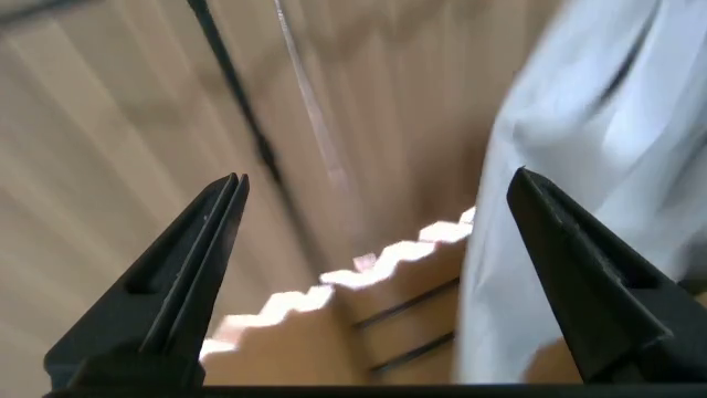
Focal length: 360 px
<question>Give the depth of pixel (509, 58) relative to the camera. Write numbers in words.</question>
<answer>ninety-three centimetres</answer>
<question>What's the camera-distance offset of pixel (260, 366) beyond pixel (375, 168)? Write numbers in words.</question>
<answer>fifteen centimetres</answer>
<question>Which one is closer to the lens, pixel (236, 372) or pixel (102, 27), in this image?</question>
<answer>pixel (102, 27)</answer>
<question>What's the camera's distance to pixel (271, 194)? Write numbers in words.</question>
<answer>ninety-five centimetres</answer>
<question>Work out how far pixel (268, 90) is from the camera's viewpoint. Write numbers in words.</question>
<answer>seventy-eight centimetres</answer>
